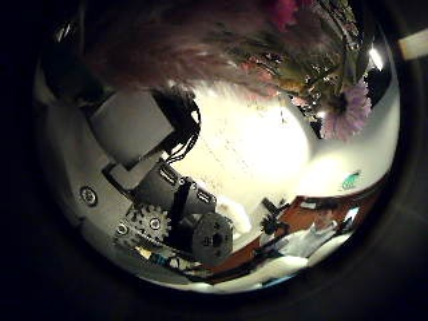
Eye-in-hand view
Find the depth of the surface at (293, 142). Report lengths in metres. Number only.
1.492
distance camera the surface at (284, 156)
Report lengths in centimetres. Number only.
134.7
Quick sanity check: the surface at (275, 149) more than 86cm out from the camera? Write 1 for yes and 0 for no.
1
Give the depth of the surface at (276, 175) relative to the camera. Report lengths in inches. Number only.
47.1
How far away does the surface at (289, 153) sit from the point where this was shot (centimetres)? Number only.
138.9
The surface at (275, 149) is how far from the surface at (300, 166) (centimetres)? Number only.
70.4
